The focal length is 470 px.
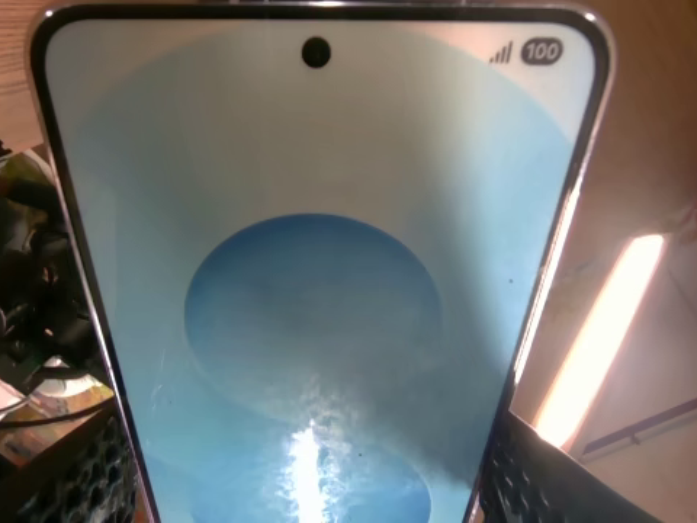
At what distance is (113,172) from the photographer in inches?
2.51

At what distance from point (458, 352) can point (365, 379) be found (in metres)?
0.016

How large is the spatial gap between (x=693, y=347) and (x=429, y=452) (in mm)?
3135

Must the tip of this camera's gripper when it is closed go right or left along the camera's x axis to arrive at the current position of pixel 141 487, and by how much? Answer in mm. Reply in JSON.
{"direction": "left", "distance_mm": 32}

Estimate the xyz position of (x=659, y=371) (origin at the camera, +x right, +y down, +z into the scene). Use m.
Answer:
(1.701, 0.602, 2.703)

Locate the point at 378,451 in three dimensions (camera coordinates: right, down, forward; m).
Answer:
(0.005, 0.036, 0.090)

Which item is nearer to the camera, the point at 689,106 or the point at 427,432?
the point at 427,432

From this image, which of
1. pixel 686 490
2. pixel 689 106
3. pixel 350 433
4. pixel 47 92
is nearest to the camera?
pixel 47 92

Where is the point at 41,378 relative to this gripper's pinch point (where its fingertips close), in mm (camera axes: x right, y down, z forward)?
(-276, 75, 317)

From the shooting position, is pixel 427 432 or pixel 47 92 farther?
pixel 427 432

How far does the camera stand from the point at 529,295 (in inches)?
2.98

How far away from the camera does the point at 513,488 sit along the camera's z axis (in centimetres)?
7.9

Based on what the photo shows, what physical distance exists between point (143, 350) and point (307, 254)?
0.033m

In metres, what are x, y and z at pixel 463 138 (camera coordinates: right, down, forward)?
(0.015, -0.016, 0.065)

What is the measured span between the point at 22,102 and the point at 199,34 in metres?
0.546

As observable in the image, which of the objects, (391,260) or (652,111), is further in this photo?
(652,111)

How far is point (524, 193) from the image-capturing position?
6.8cm

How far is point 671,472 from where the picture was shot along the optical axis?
100.34 inches

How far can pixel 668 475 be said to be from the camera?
255.6cm

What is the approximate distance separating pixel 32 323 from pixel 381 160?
0.458 meters

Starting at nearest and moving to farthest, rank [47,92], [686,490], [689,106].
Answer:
[47,92] → [689,106] → [686,490]

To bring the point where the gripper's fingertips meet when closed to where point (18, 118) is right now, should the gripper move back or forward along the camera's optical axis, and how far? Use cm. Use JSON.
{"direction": "forward", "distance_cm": 39.8}

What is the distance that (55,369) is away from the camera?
0.413 meters

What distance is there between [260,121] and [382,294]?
0.032 m

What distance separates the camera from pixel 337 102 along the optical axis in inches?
2.42

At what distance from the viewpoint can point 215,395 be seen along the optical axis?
8.1 cm

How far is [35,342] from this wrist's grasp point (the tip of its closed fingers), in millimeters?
422
